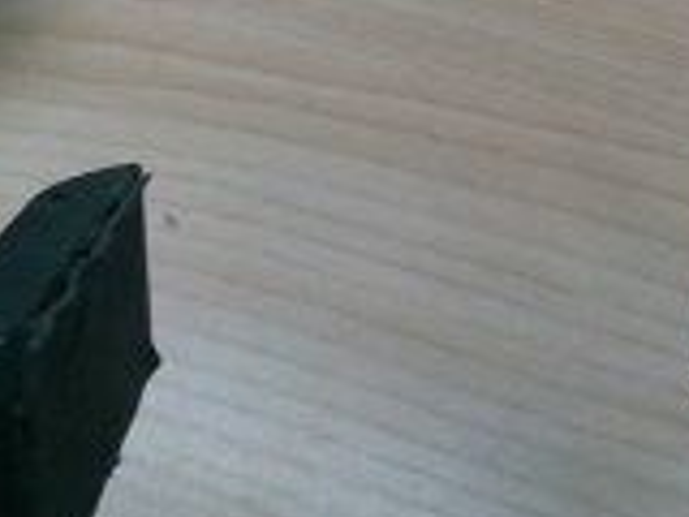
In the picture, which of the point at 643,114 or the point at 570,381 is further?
the point at 643,114

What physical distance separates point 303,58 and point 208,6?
2.5 cm

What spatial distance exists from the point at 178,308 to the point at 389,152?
0.154ft

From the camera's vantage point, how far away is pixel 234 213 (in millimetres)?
165

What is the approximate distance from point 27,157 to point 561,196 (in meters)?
0.098

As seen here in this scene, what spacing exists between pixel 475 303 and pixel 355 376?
23 millimetres

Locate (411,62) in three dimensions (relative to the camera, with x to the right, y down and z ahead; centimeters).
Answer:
(1.3, -3.8, 18.0)

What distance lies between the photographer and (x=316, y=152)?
0.561 feet

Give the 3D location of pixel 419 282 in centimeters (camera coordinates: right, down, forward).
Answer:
(1.3, 0.4, 15.7)

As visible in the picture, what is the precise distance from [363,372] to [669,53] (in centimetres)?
8.8

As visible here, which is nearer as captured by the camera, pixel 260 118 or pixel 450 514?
pixel 450 514

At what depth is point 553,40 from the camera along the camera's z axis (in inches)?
7.13

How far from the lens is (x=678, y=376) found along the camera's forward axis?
0.481 ft

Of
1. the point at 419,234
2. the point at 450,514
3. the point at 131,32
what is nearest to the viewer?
the point at 450,514

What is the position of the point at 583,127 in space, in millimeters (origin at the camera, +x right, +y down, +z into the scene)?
(44, -24, 171)

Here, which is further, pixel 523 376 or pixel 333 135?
pixel 333 135

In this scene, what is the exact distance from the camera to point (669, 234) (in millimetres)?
159

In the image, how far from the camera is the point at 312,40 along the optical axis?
0.605ft

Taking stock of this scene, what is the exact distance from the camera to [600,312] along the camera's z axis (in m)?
0.153

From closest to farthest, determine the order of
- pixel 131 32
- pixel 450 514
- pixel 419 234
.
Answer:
pixel 450 514
pixel 419 234
pixel 131 32

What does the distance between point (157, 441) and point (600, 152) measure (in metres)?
0.091

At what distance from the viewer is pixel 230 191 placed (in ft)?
0.550

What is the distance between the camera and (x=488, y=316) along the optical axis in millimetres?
153
